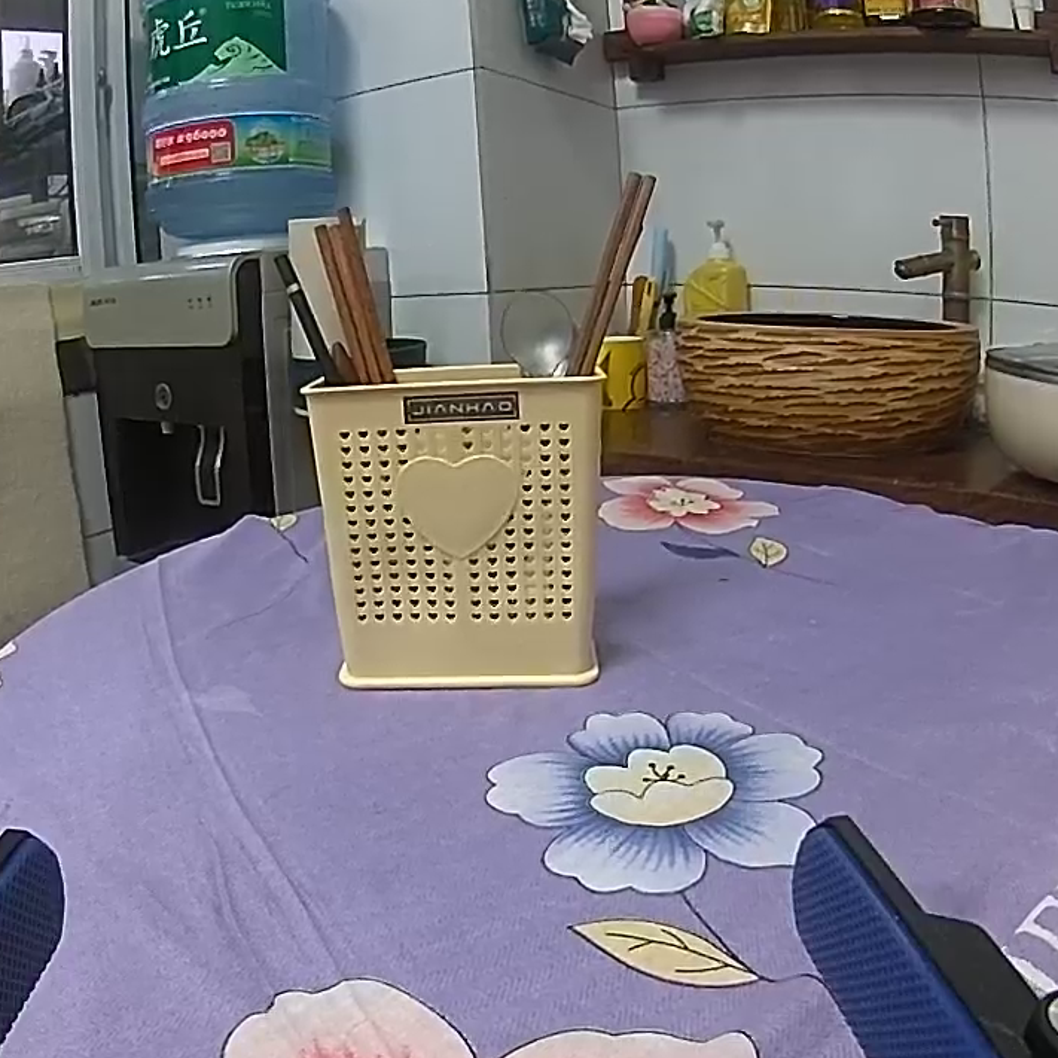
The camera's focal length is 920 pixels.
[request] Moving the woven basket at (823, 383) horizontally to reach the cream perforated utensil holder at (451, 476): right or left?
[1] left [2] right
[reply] 1
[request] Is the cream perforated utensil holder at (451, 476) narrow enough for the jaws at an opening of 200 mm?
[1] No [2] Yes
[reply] 2
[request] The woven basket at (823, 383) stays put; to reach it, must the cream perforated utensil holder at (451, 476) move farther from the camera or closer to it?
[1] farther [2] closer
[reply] 1
